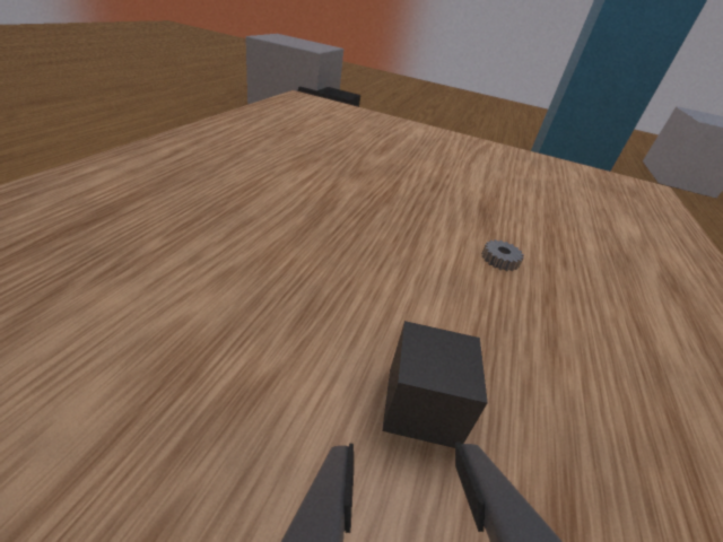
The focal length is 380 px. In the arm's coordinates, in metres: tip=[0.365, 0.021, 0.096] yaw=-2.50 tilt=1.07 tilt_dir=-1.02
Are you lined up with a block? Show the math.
Block: at (435, 385)
Going straight down, the gripper lands at: (374, 524)
Error right in the image ≈ 0.021 m
Error up in the image ≈ 0.042 m
Image right, in the arm's axes = (cos(yaw), sin(yaw)) = (cos(-2.50), sin(-2.50)) = (-0.801, -0.598)
Image up, in the arm's axes = (-sin(yaw), cos(yaw)) = (0.598, -0.801)
Move = error right · image right + error up · image up = 0.021 · (-0.801, -0.598) + 0.042 · (0.598, -0.801) = (0.008, -0.046) m
New position = tip + move = (0.365, 0.021) + (0.008, -0.046) = (0.373, -0.025) m
Distance to move = √(0.008² + (-0.046)²) = 0.047 m
Lined up (within 0.02 m)? 0.047 ≥ 0.02, so no
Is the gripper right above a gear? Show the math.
Gear: at (502, 255)
Going straight down, the gripper lands at: (374, 524)
Error right in the image ≈ 0.110 m
Error up in the image ≈ 0.200 m
Image right, in the arm's axes = (cos(yaw), sin(yaw)) = (cos(-2.50), sin(-2.50)) = (-0.801, -0.598)
Image up, in the arm's axes = (-sin(yaw), cos(yaw)) = (0.598, -0.801)
Move = error right · image right + error up · image up = 0.110 · (-0.801, -0.598) + 0.200 · (0.598, -0.801) = (0.031, -0.226) m
New position = tip + move = (0.365, 0.021) + (0.031, -0.226) = (0.396, -0.205) m
Distance to move = √(0.031² + (-0.226)²) = 0.228 m
Lined up (within 0.02 m)? 0.228 ≥ 0.02, so no
